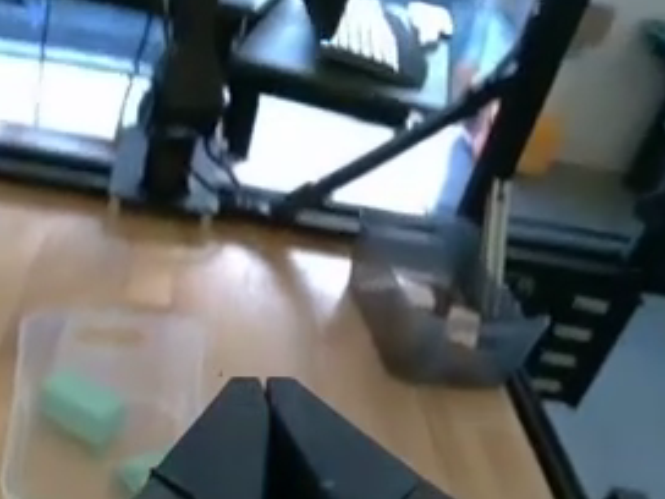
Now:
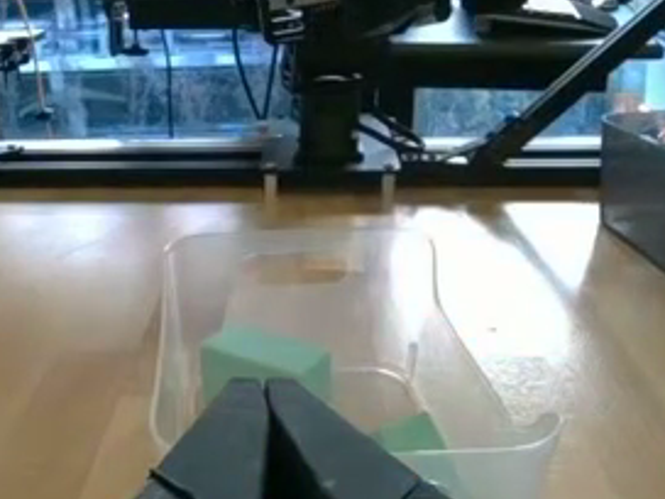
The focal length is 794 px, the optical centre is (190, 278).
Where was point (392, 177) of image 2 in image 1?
[209, 217]
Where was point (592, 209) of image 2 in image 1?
[347, 266]
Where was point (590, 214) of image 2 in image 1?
[344, 270]
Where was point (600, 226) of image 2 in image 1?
[347, 285]
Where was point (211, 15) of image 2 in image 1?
out of view
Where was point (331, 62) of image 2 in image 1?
[176, 121]
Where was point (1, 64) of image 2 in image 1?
out of view
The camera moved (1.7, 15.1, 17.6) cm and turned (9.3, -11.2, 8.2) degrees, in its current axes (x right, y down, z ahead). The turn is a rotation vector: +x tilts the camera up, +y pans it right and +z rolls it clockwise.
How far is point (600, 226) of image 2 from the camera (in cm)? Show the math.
Same point in image 1: (347, 285)
Lens distortion: small
Without the rotation = (347, 285) rotated by (-9.3, 11.2, -8.2) degrees = (529, 384)
Shift in y = 384 − 226 = 158 px
Pixels from centre = 384 − 278 = 106 px
Depth = (focal length × move down − pixels from centre × move ahead) / shift = (794 × 15.1 − 106 × 17.6) / 158 = (11989.4 − 1865.6) / 158 = 10123.8 / 158 = 64.1 cm
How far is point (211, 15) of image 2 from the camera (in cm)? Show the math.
Same point in image 1: out of view, so can't triangulate
Estimated depth ≈ 119.6 cm
